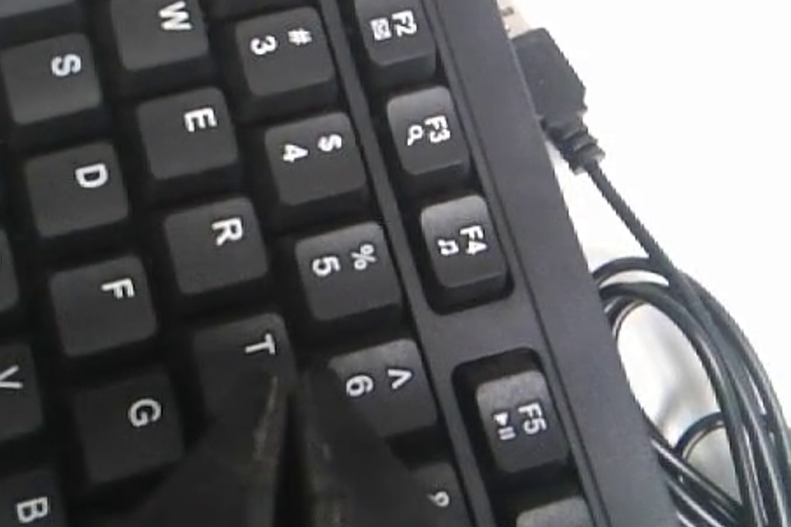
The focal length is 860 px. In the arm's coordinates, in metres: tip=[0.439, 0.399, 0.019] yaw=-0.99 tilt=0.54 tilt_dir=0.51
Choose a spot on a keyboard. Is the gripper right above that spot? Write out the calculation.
Keyboard: pixel (79, 182)
Spot straight below the gripper: (285, 474)
Gap right in the image ≈ -0.033 m
Gap up in the image ≈ 0.044 m
Image right, in the arm's axes = (cos(yaw), sin(yaw)) = (cos(-0.99), sin(-0.99)) = (0.549, -0.836)
Image up, in the arm's axes = (-sin(yaw), cos(yaw)) = (0.836, 0.549)
Move = gap right × image right + gap up × image up = -0.033 × (0.549, -0.836) + 0.044 × (0.836, 0.549) = (0.019, 0.052) m
New position = tip + move = (0.439, 0.399) + (0.019, 0.052) = (0.458, 0.451) m
Length of the move = √(0.019² + 0.052²) = 0.055 m
Lined up (within 0.02 m)? 0.055 ≥ 0.02, so no
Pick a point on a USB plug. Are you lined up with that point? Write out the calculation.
USB plug: pixel (543, 69)
Spot straight below the gripper: (285, 474)
Gap right in the image ≈ 0.048 m
Gap up in the image ≈ 0.071 m
Image right, in the arm's axes = (cos(yaw), sin(yaw)) = (cos(-0.99), sin(-0.99)) = (0.549, -0.836)
Image up, in the arm's axes = (-sin(yaw), cos(yaw)) = (0.836, 0.549)
Move = gap right × image right + gap up × image up = 0.048 × (0.549, -0.836) + 0.071 × (0.836, 0.549) = (0.086, -0.001) m
New position = tip + move = (0.439, 0.399) + (0.086, -0.001) = (0.525, 0.398) m
Length of the move = √(0.086² + (-0.001)²) = 0.086 m
Lined up (within 0.02 m)? 0.086 ≥ 0.02, so no
